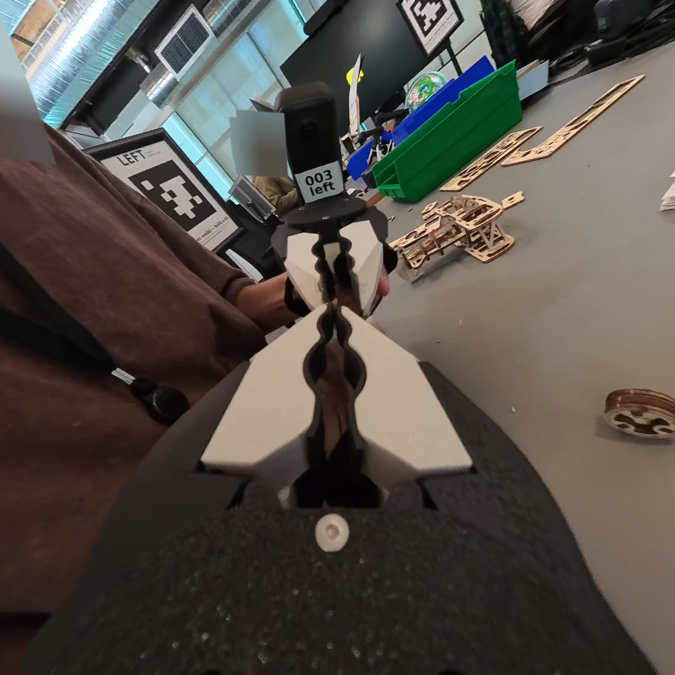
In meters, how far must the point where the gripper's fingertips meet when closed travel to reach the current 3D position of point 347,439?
0.149

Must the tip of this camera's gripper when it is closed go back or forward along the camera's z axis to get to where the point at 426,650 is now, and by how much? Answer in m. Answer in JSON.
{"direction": "back", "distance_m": 0.114}

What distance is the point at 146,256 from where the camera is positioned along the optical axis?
0.289 metres

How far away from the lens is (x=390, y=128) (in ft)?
5.397

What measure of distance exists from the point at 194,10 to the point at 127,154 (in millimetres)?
4399

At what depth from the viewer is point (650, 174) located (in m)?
0.257

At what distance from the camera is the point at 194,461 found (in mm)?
65

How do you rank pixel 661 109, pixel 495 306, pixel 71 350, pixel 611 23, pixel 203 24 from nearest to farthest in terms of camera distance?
pixel 71 350
pixel 495 306
pixel 661 109
pixel 611 23
pixel 203 24

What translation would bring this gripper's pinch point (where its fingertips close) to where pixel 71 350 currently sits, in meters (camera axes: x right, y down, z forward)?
(-0.188, 0.024, 0.049)

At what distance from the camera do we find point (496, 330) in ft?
0.798

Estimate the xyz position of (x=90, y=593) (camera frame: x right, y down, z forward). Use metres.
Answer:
(-0.040, 0.041, 0.046)

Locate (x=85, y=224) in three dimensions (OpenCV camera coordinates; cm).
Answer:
(-22.5, -10.1, 25.3)

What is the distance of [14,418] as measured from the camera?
0.515 ft

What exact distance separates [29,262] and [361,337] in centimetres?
25.8

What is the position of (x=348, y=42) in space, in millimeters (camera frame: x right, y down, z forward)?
(117, -3210, 3080)

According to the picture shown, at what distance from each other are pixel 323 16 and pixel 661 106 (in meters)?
4.032

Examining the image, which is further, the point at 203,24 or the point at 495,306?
the point at 203,24

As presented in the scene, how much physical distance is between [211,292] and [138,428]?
20.8 cm

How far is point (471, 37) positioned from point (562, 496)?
637.2 centimetres

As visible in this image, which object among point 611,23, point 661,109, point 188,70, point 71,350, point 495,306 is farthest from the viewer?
point 188,70

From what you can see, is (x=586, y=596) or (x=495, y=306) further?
(x=495, y=306)

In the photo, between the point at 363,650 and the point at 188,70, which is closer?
the point at 363,650

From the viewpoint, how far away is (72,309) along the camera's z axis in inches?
8.45

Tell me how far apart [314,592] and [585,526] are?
153 mm

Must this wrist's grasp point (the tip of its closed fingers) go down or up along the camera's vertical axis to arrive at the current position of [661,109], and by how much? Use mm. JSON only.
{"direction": "up", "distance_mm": 241}

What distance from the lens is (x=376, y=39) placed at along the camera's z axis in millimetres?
3065

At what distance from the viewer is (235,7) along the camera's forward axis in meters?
3.392
